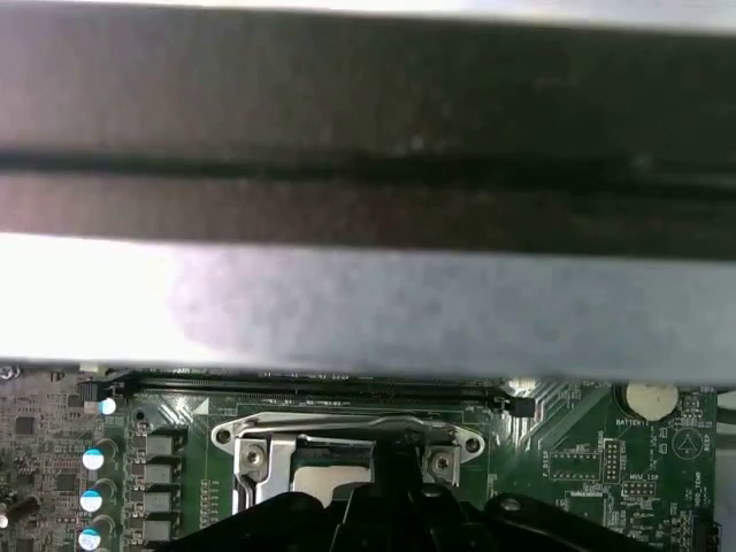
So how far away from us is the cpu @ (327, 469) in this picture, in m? 0.166
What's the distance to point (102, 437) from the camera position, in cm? 17.2
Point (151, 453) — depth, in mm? 166
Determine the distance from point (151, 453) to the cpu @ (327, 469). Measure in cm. 6.5
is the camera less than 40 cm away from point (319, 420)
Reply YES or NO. YES
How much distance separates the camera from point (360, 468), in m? 0.166
